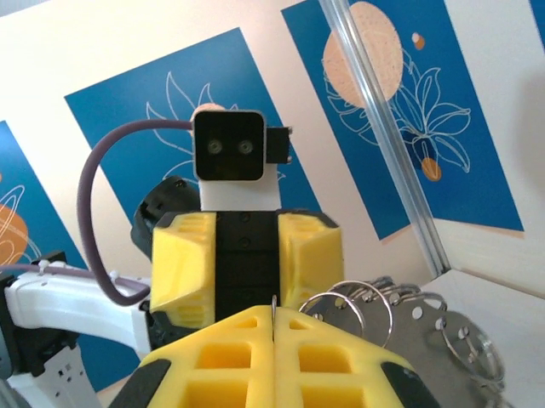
Check if point (262, 153) is closer to camera than point (65, 220).
=> yes
Between point (436, 239) and point (450, 59), how far is it?
=> 0.458 m
Between point (262, 153) and point (74, 113), how far is it?
=> 0.673 m
What distance separates point (325, 348) from the camera?
=> 0.071 m
